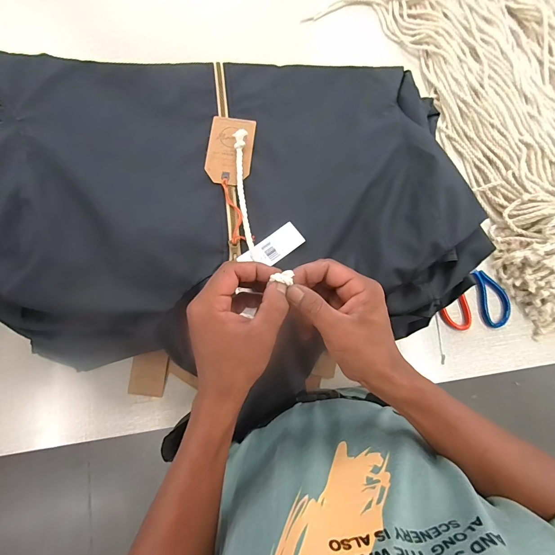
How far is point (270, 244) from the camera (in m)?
0.385
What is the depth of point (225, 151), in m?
0.418
